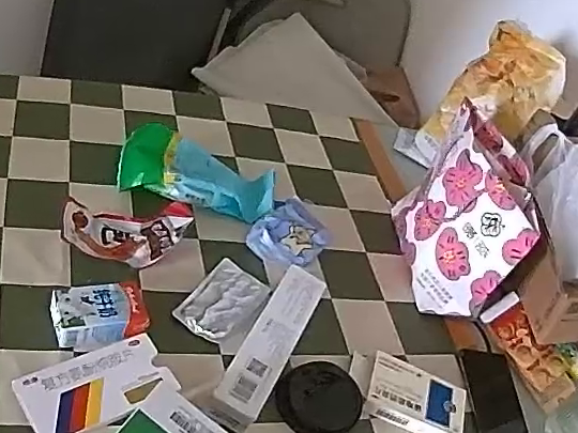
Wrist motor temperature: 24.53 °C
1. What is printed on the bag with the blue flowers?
The flowers on the bag are pink, not blue, and there is dark writing printed on it too.
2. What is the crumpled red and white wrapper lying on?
The checkered tabletop
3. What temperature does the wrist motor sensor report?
The wrist motor temperature is 24.53 °C.
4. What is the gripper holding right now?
No gripper is visible
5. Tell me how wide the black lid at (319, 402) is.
3.6 inches
